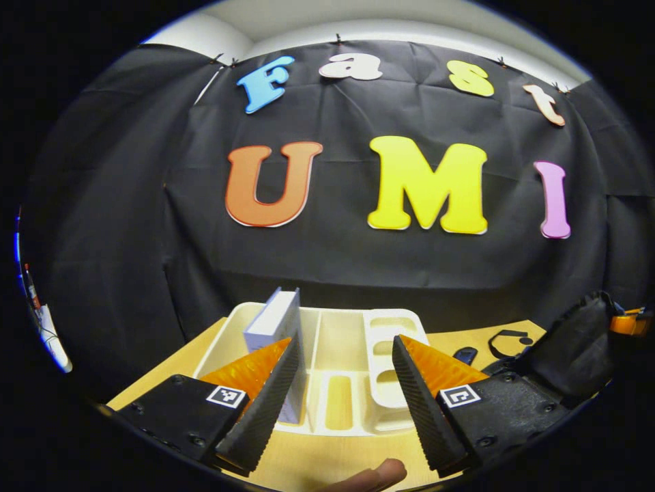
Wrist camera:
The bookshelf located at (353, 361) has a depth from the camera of 389mm.
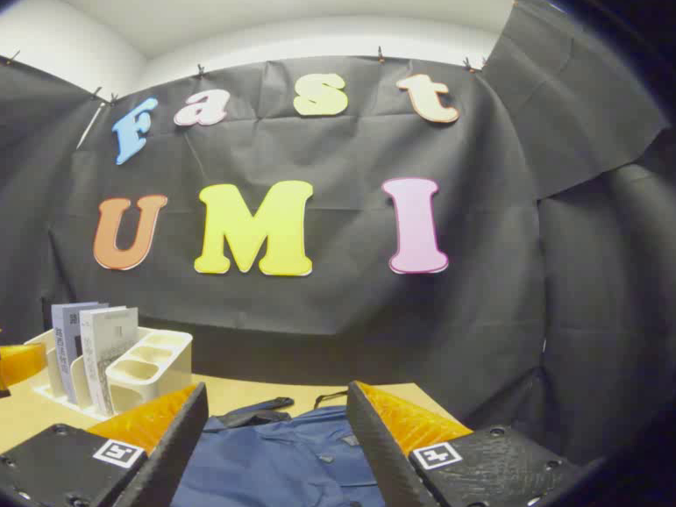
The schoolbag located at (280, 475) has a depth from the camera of 257mm.
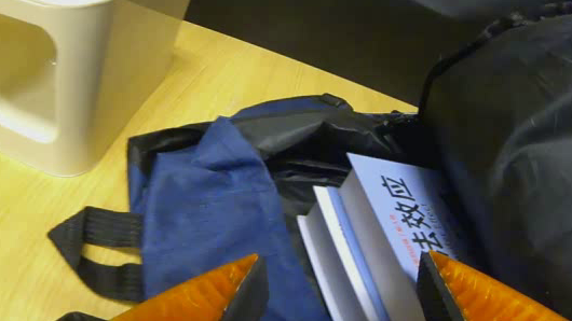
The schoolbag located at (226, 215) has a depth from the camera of 215mm.
